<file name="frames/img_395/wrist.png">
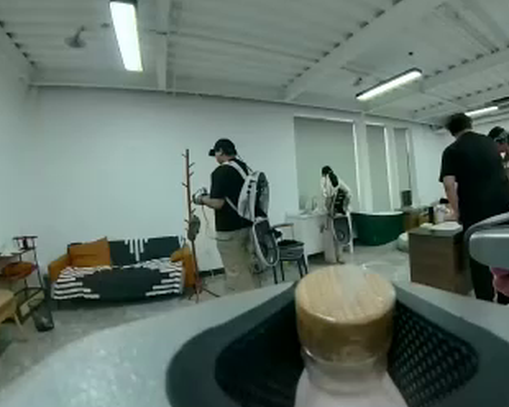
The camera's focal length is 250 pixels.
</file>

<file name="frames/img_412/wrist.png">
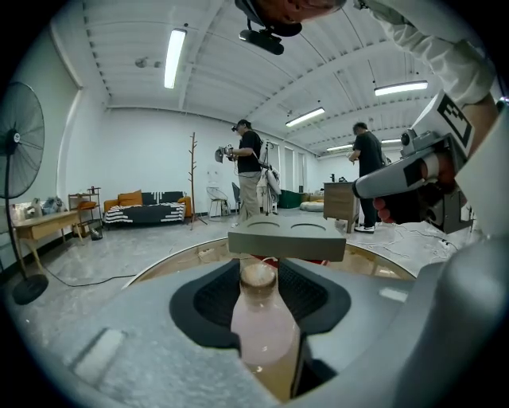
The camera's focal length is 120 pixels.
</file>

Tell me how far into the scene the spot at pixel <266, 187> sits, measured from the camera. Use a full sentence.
From the lens, the spot at pixel <266, 187> is about 3.32 metres away.
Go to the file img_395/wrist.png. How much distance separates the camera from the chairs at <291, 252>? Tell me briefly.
The chairs at <291, 252> are at a depth of 3.16 metres.
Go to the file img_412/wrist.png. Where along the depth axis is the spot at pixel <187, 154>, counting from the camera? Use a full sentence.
From where the picture was taken, the spot at pixel <187, 154> is about 2.60 metres away.
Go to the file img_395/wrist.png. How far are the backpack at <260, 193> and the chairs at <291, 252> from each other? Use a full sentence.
The Euclidean distance from the backpack at <260, 193> to the chairs at <291, 252> measures 1.18 metres.
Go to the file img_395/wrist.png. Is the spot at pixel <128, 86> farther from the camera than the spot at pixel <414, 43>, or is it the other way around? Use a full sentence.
Of the two, the spot at pixel <128, 86> and the spot at pixel <414, 43>, the farther is the spot at pixel <128, 86>.
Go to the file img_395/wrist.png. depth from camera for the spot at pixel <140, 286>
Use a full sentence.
The estimated depth of the spot at pixel <140, 286> from the camera is 2.90 metres.
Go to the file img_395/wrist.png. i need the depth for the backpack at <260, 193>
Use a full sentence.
The estimated depth of the backpack at <260, 193> from the camera is 2.31 metres.
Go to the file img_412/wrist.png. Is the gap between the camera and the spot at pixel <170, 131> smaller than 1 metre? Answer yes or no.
No.
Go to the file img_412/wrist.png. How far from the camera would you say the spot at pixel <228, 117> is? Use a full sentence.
The spot at pixel <228, 117> lies at roughly 2.96 metres from the camera.
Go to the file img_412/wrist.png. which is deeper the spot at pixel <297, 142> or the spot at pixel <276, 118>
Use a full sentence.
Between the spot at pixel <297, 142> and the spot at pixel <276, 118>, the more distant from the lens is the spot at pixel <297, 142>.
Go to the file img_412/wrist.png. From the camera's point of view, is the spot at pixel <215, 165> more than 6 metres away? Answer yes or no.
No.
